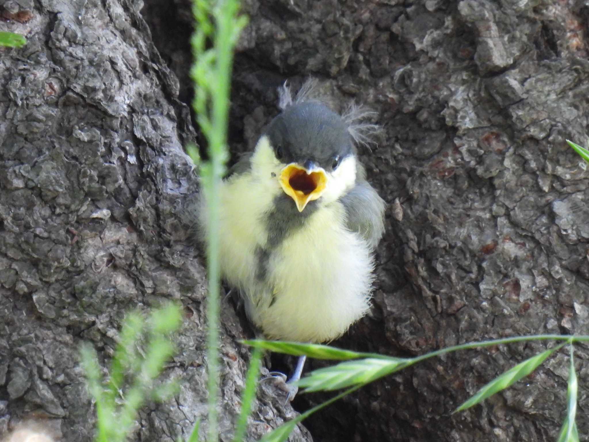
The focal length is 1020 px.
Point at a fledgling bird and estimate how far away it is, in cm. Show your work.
Pixel: (302, 222)
Edge pixels: (295, 375), (309, 81)
Size in the image = √((309 − 295)² + (375 − 81)²) = 294 px
Real size ≈ 8.2 cm
Distance = focal length × real size ÷ size in the image = 1020 × 8.2 ÷ 294 = 28.4 cm
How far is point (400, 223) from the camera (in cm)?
30.1
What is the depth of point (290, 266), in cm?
27.8
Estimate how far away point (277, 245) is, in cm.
27.8
